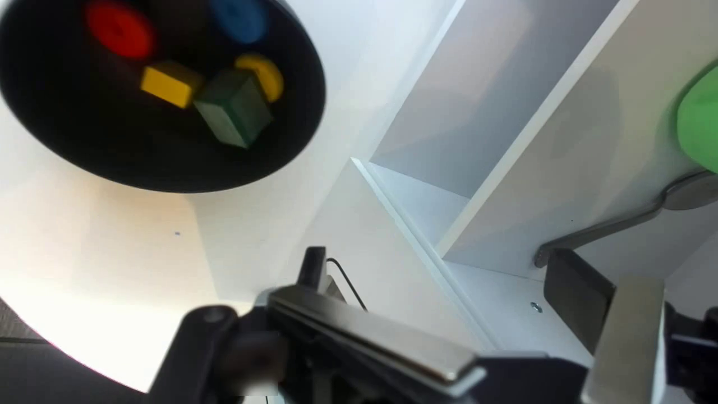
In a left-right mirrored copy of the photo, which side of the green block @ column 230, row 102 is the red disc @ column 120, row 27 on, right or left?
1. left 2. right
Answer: 2
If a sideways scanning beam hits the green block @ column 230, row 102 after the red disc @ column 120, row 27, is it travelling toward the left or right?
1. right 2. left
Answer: 1
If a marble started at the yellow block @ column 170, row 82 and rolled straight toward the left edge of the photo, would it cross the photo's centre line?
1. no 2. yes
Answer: 1
